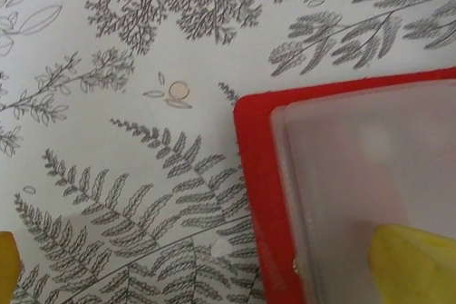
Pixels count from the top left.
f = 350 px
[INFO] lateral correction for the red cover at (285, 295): right
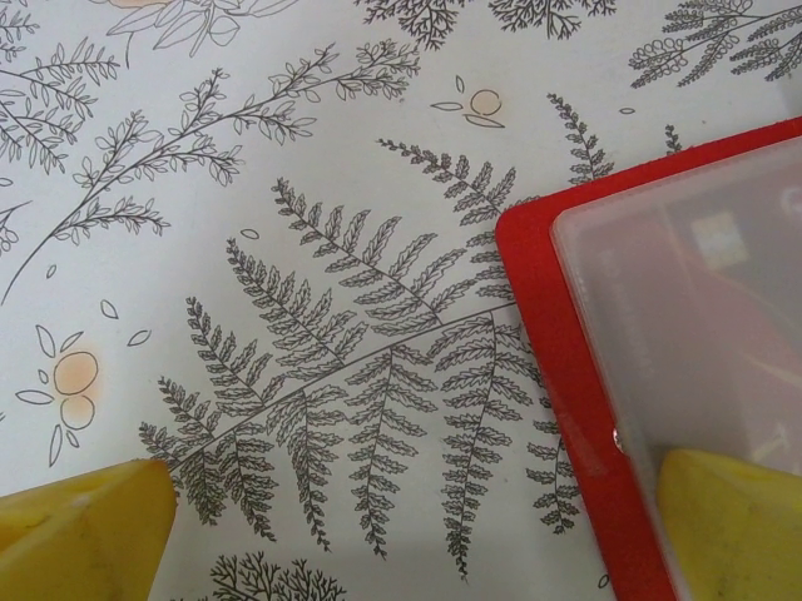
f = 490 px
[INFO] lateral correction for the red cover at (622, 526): right
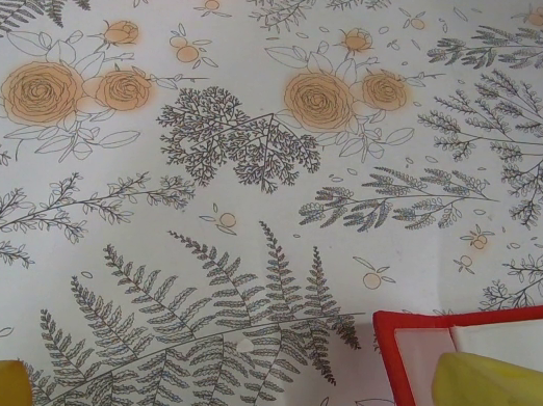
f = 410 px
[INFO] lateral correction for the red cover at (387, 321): right
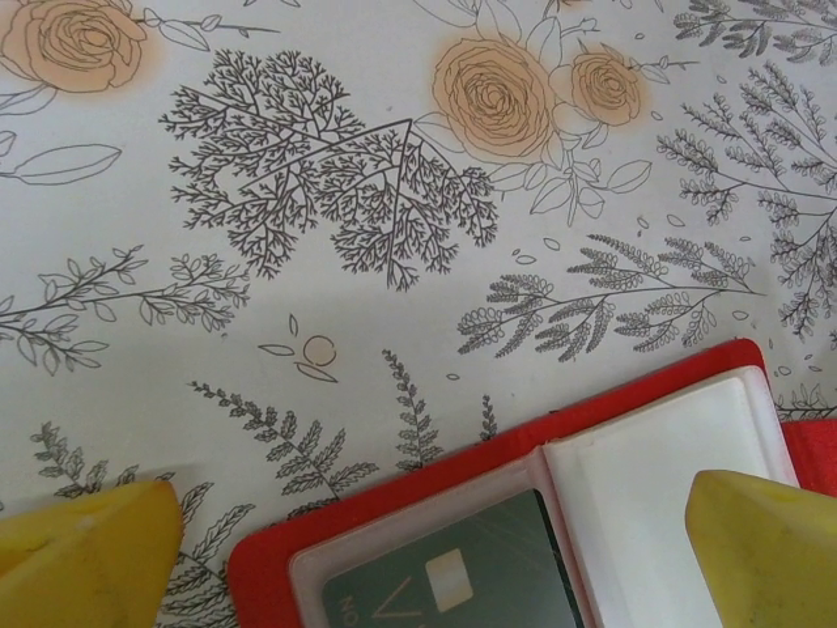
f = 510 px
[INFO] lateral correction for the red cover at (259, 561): left
